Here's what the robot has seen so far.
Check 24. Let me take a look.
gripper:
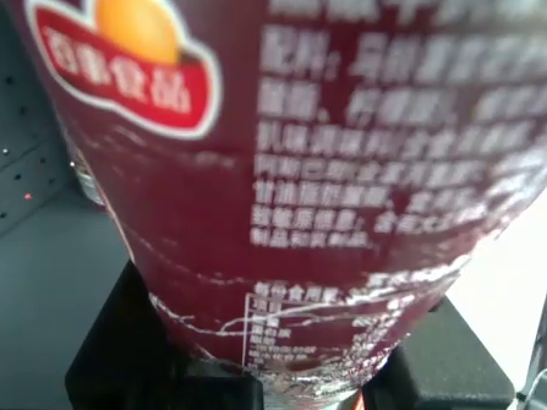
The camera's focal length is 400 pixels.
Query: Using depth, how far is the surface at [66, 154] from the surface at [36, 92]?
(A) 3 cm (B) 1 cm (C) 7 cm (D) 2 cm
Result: C
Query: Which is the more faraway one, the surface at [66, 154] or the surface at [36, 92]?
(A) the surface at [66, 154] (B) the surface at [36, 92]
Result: A
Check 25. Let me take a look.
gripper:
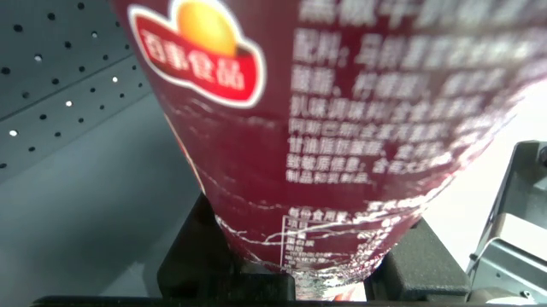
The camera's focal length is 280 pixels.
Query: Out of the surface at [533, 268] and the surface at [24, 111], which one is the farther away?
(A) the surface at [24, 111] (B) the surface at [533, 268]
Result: B
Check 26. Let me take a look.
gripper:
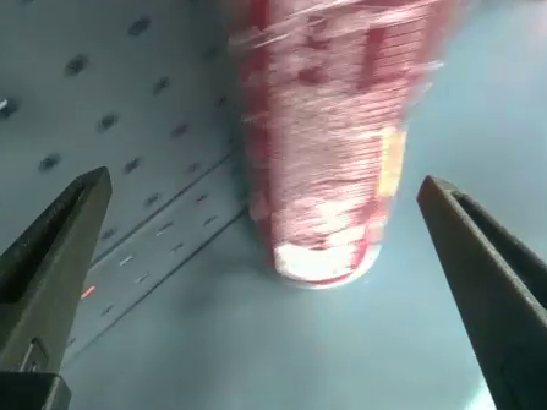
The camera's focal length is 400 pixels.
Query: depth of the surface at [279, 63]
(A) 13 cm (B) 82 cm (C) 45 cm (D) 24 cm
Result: A
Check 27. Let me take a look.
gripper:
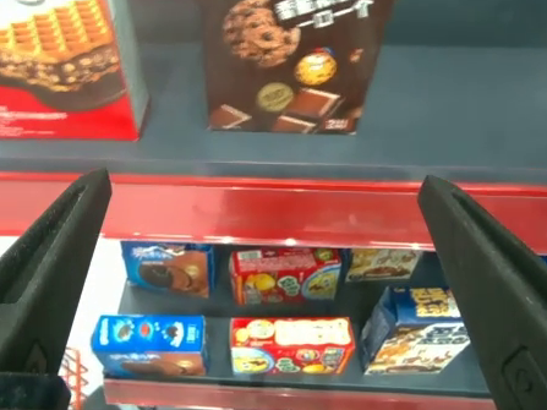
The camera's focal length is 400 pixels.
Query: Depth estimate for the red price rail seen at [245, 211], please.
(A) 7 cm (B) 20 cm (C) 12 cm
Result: B
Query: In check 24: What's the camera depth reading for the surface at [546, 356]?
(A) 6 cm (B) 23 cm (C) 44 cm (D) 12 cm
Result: C
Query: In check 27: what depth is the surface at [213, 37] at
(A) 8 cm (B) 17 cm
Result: B
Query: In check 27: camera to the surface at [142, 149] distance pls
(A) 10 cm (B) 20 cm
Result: B
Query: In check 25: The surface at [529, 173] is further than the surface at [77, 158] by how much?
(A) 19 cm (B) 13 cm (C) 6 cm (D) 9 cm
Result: A
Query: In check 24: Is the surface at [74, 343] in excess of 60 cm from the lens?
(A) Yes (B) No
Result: B
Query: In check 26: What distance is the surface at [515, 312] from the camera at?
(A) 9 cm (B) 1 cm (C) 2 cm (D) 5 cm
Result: A
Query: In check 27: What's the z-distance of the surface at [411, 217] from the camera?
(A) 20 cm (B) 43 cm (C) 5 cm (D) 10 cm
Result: A
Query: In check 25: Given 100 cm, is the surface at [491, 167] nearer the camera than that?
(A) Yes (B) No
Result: A
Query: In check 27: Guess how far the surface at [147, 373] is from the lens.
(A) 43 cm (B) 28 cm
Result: A
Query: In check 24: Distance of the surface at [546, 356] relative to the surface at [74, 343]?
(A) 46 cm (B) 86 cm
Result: A
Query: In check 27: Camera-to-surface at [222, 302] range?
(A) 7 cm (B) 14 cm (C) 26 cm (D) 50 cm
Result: D
